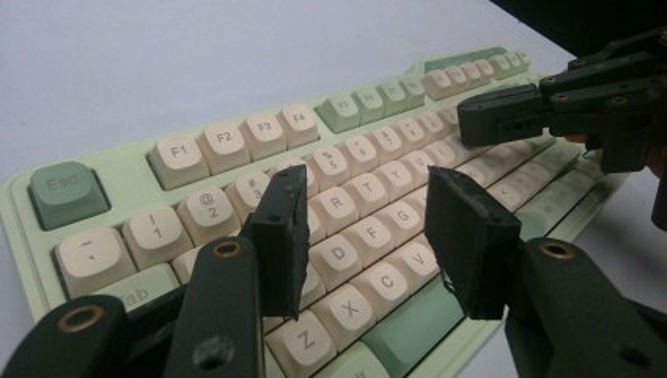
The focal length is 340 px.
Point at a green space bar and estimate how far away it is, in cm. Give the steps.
Position in the image: (403, 336)
Opposite edges: (400, 308), (431, 347)
Size in pixels = sqrt((431 - 400)**2 + (347 - 308)**2) = 50 px
Physical size ~ 1.7 cm
Depth = focal length * physical size / size in pixels = 340 * 1.7 / 50 = 11.6 cm
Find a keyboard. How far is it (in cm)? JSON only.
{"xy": [112, 213], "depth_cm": 11.9}
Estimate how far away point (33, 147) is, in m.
0.159
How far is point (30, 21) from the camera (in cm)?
21.3
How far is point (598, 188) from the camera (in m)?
0.218
